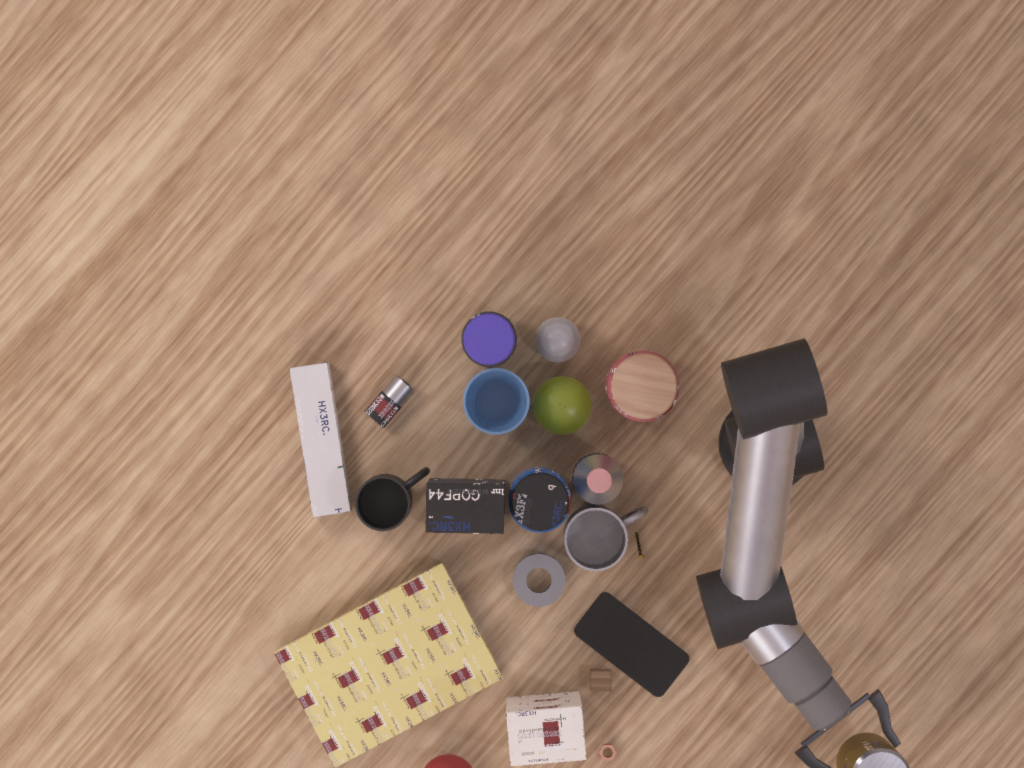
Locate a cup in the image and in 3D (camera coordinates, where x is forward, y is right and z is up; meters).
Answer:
(496, 401), at (3.743, -0.020, -0.022)

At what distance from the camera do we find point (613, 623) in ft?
12.27

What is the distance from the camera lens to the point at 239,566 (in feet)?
12.30

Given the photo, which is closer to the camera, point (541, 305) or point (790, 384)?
point (790, 384)

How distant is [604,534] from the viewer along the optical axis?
12.283 feet

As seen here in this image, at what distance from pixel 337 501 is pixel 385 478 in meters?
0.09

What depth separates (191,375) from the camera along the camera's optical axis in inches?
147.53

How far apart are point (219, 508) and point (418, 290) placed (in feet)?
1.23

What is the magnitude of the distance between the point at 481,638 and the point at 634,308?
459mm

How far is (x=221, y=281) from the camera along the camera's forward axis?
3747mm

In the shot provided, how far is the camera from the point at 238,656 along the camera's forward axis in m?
3.75

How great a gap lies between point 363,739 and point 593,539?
0.38 metres

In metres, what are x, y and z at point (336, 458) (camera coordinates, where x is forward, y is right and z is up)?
(3.709, -0.220, -0.093)

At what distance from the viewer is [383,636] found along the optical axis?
3.71 meters

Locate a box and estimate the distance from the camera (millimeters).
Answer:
[545,728], 3580 millimeters

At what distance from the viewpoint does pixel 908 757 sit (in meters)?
3.75

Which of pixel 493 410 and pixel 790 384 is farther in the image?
pixel 493 410

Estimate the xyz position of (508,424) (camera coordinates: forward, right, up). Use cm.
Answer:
(369.1, -0.4, -5.1)
